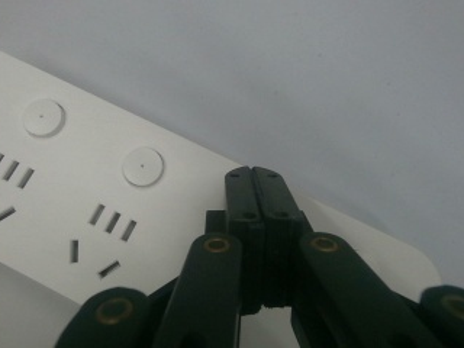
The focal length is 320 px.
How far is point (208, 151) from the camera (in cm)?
11.5
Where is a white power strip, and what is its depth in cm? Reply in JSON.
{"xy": [52, 180], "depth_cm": 11.1}
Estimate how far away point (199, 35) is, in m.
0.160
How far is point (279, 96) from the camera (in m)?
0.154
